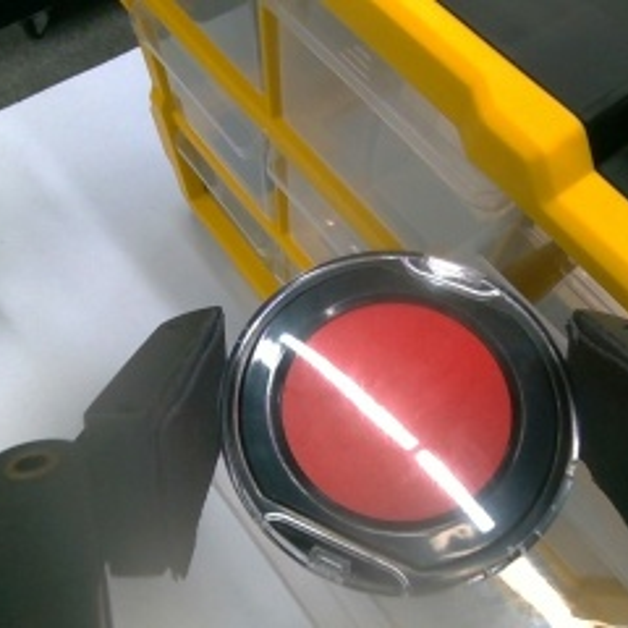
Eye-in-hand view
- Grasp planning: width of the round red-lidded tin?
- It measures about 53mm.
- How far away does the round red-lidded tin sit from the point where this was shot?
- The camera is 85mm from the round red-lidded tin.
